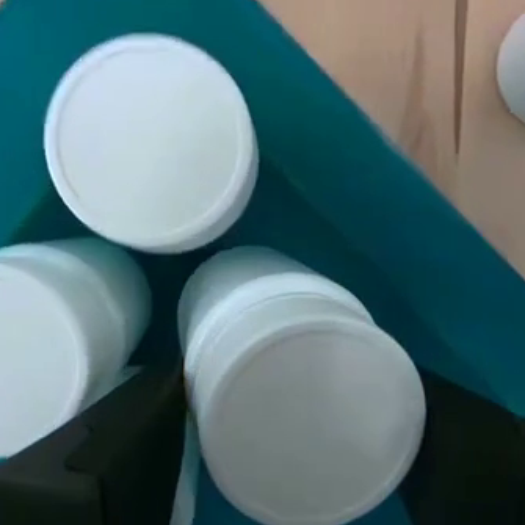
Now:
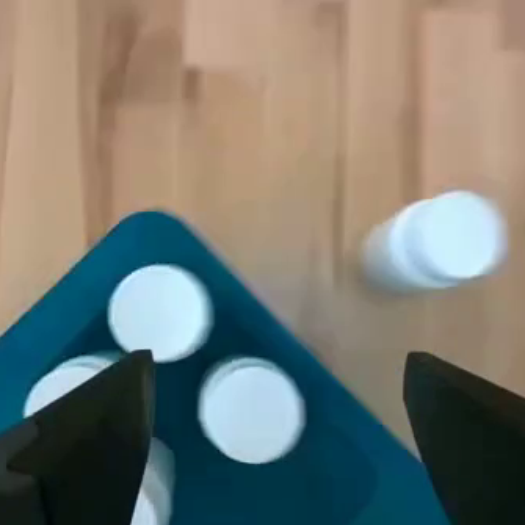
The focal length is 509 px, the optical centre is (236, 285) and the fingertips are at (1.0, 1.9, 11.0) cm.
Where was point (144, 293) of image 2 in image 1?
[118, 107]
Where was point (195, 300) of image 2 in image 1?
[229, 116]
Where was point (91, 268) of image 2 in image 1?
[4, 50]
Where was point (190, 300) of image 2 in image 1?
[219, 117]
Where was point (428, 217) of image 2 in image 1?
out of view
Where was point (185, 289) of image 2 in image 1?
[208, 89]
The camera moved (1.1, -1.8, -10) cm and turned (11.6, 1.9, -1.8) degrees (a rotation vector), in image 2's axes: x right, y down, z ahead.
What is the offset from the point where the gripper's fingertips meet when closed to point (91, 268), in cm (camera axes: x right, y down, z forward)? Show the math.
Same point in image 1: (4, 50)
Lens distortion: small
Without the rotation = (4, 50) rotated by (-11.6, -1.9, 1.8) degrees = (6, 156)
Parallax in y = 156 - 268 = -112 px
Pixels from centre = 156 - 285 = -129 px
Depth = (focal length * move down - pixels from centre * move ahead) / parallax = (509 * (-1.8) - (-129) * (-10)) / (-112) = (-916.2 - 1290) / (-112) = -2206.2 / (-112) = 19.7 cm
Right of the camera = (x - centre x) * depth / focal length = (91 - 236) * 19.7 / 509 = -5.6 cm
Down from the camera = (y - centre y) * depth / focal length = (268 - 285) * 19.7 / 509 = -0.7 cm
Offset = (right, down, depth) - fingertips = (-5.6, -0.7, 19.7) - (1.0, 1.9, 11.0) = (-6.6, -2.6, 8.7) cm
Between the fingers? no
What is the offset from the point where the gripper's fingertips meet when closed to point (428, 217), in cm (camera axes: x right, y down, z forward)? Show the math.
Same point in image 1: out of view, so can't triangulate
Depth by eye ~ 20.0 cm
Right of the camera = (x - centre x) * depth / focal length = (428 - 236) * 20.0 / 509 = 7.5 cm
Down from the camera = (y - centre y) * depth / focal length = (217 - 285) * 20.0 / 509 = -2.7 cm
Offset = (right, down, depth) - fingertips = (7.5, -2.7, 20.0) - (1.0, 1.9, 11.0) = (6.5, -4.6, 9.0) cm
Between the fingers? no
